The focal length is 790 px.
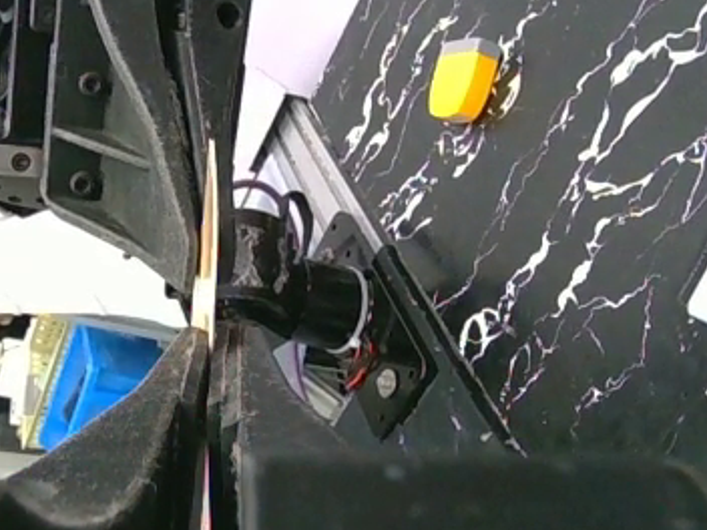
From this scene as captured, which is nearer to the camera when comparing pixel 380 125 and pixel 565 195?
pixel 565 195

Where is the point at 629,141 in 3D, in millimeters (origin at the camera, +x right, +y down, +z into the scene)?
(138, -63, 416)

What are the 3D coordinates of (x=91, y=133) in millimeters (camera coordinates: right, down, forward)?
(-75, -37, 217)

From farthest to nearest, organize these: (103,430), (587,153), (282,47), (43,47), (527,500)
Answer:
(282,47) > (587,153) > (43,47) > (103,430) > (527,500)

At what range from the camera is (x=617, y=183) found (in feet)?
1.363

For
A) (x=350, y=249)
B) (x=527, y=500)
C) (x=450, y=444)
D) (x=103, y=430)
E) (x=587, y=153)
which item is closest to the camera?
(x=527, y=500)

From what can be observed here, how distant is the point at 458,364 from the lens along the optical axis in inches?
19.27

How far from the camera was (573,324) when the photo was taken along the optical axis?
0.420 m

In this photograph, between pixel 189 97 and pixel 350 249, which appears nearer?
pixel 189 97

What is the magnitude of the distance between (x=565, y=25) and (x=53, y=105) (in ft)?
1.146

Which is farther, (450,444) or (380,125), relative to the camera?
(380,125)

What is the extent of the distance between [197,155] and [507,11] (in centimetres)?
39.5

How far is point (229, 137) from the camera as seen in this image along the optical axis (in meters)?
0.195

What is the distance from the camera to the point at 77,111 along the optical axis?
0.218 m

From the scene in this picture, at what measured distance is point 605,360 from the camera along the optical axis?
1.303ft

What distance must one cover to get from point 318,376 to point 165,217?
444 mm

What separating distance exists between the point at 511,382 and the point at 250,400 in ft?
1.196

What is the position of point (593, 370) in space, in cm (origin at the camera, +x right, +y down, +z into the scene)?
(11.5, 5.1, 40.2)

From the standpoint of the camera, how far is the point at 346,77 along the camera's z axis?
0.719 metres

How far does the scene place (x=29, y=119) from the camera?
23.4 cm

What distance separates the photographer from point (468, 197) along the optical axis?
0.519 meters

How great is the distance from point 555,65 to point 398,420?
0.242 meters

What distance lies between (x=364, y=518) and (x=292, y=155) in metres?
0.754
